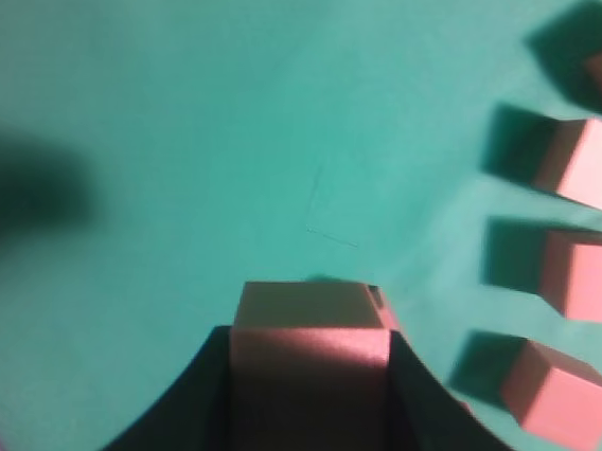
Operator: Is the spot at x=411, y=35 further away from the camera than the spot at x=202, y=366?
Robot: Yes
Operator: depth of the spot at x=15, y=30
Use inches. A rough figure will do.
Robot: It's roughly 9 in from the lens.
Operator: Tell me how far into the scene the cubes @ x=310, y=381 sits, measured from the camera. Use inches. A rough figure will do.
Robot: About 4 in from the camera.
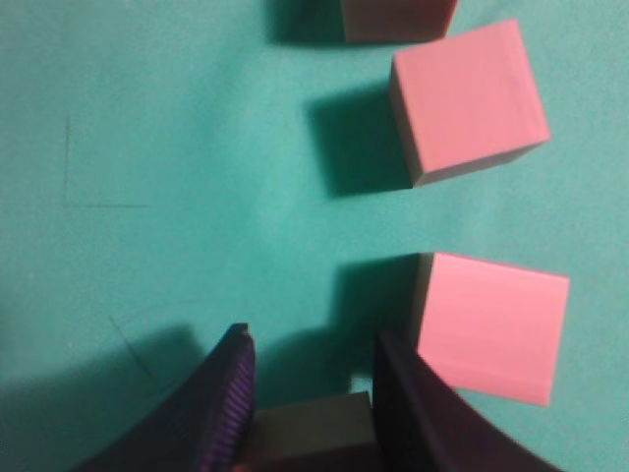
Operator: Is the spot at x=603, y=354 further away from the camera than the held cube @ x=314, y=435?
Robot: Yes
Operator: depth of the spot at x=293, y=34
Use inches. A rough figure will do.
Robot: It's roughly 6 in from the lens.
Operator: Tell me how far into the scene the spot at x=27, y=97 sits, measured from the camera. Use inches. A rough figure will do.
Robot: About 6 in from the camera.
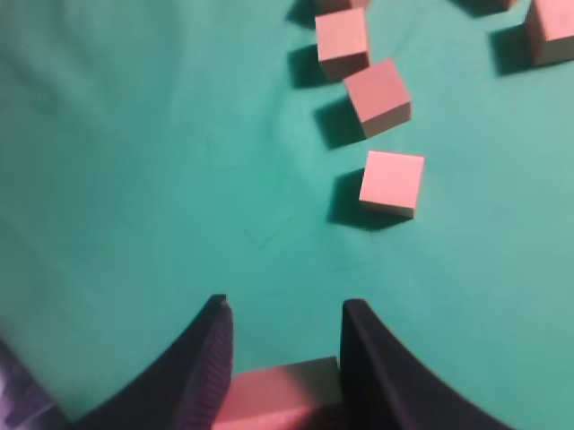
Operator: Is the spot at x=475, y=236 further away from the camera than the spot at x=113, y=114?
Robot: No
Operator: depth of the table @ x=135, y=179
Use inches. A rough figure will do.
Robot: It's roughly 12 in from the lens.
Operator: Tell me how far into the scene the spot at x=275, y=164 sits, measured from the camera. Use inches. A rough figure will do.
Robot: About 11 in from the camera.
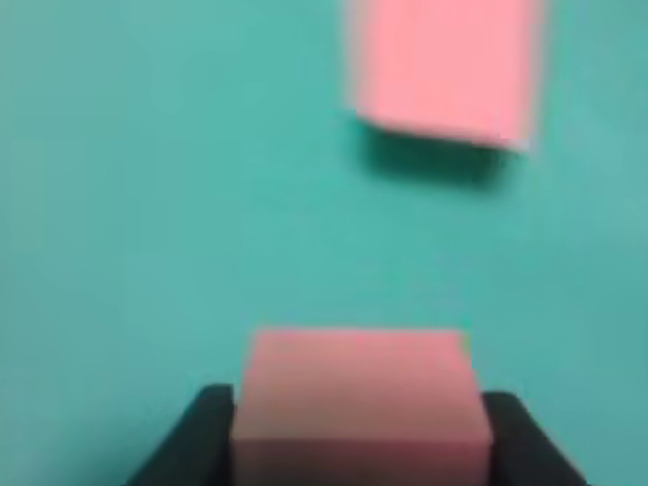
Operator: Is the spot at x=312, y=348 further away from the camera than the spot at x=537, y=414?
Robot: No
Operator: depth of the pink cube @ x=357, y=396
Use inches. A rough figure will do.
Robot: It's roughly 4 in from the lens.
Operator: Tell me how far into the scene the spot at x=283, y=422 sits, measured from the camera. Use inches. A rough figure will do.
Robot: About 4 in from the camera.
